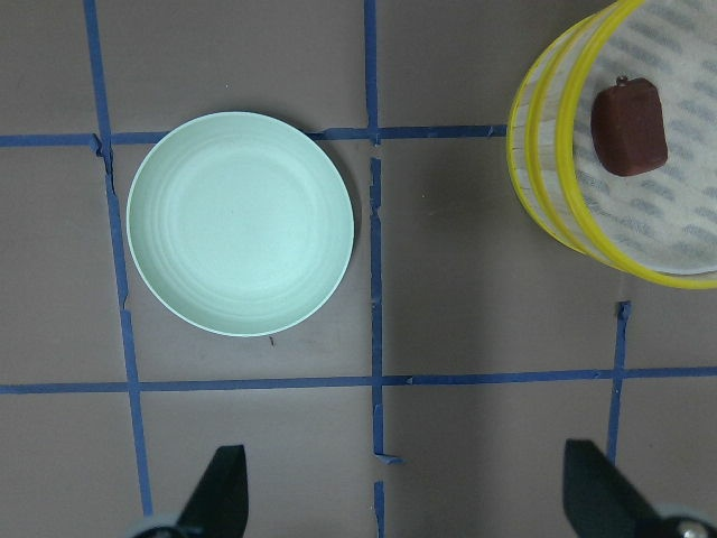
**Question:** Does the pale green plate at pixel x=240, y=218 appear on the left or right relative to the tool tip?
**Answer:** left

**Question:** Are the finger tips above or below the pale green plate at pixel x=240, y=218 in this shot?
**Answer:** below

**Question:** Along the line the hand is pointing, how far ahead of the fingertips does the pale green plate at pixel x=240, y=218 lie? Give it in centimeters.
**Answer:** 33.0

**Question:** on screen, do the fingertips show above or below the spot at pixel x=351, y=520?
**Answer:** above

